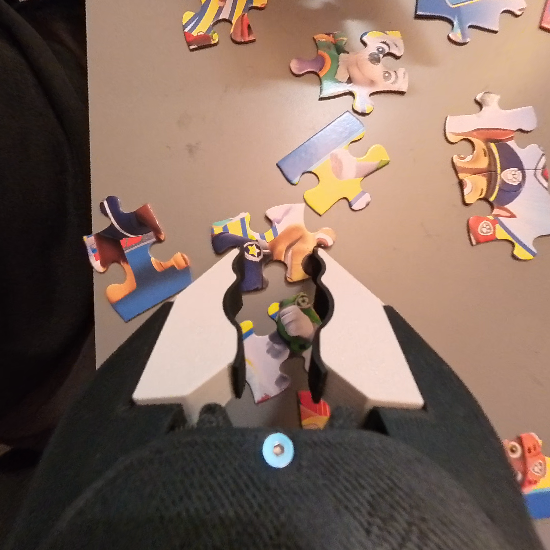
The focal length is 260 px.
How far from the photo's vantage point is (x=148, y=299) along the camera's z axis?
15.5 cm

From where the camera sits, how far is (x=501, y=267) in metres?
0.159

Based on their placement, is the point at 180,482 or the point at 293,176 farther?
the point at 293,176

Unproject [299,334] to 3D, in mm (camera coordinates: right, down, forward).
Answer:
(15, 35, 155)

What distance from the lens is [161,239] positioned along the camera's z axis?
15.8 cm

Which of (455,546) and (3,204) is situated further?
(3,204)

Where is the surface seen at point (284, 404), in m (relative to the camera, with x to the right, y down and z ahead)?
(0.006, 0.076, 0.151)

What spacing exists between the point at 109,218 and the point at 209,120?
0.088 m

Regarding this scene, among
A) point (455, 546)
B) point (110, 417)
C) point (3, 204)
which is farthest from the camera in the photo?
point (3, 204)

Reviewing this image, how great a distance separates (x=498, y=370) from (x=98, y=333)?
240 millimetres

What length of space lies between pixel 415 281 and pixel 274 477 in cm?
14.5

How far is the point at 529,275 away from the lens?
0.159m

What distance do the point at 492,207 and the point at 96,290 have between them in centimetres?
25.2

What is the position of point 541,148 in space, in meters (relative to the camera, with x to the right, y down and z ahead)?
(0.176, -0.084, 0.166)

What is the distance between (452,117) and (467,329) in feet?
0.451

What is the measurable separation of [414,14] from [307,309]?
0.214 meters

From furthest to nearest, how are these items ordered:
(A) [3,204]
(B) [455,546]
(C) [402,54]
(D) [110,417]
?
(C) [402,54] > (A) [3,204] > (D) [110,417] > (B) [455,546]

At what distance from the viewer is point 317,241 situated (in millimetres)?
159

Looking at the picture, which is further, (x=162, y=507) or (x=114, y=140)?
(x=114, y=140)

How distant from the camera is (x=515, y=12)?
6.79 inches

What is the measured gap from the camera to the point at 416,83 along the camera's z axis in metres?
0.169

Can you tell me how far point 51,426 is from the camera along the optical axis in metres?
0.221

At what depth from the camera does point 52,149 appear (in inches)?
6.40
